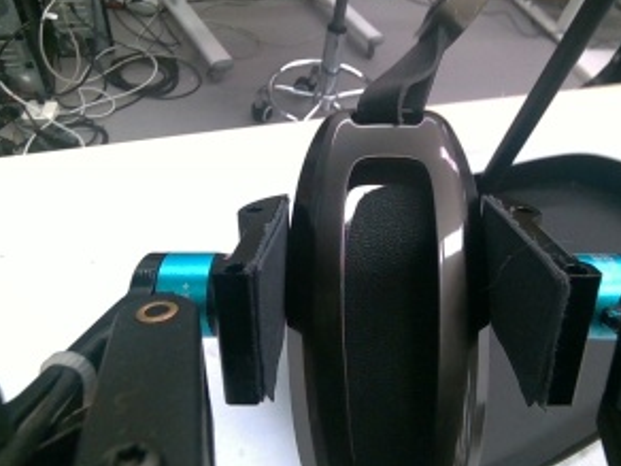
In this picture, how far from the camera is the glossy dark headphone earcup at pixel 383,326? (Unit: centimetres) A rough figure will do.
That's 10 cm.
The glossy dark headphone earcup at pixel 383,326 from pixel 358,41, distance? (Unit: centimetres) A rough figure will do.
They're about 177 cm apart.
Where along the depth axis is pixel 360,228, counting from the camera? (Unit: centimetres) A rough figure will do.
Somewhere near 11 cm.
